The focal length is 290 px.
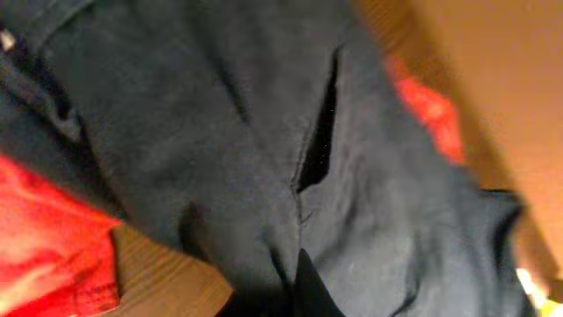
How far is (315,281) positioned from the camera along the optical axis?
6.9cm

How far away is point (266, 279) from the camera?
0.230ft

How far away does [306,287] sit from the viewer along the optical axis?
0.215 feet

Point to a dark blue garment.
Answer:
[219,132]

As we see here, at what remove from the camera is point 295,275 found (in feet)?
0.234
